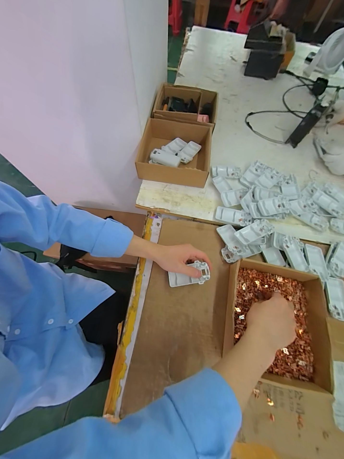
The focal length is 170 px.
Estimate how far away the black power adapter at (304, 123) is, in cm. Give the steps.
Endpoints: (321, 105), (290, 145)
True size ≈ 17.4 cm
Size in the image = √((321 - 290)² + (145 - 105)²) = 51 px
Distance from the camera = focal length × true size / size in the image = 170 × 17.4 / 51 = 58.0 cm
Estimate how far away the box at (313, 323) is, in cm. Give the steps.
Endpoints: (277, 266), (277, 382)
True size ≈ 24.3 cm
Size in the image = 382 - 266 = 116 px
Distance from the camera = focal length × true size / size in the image = 170 × 24.3 / 116 = 35.6 cm
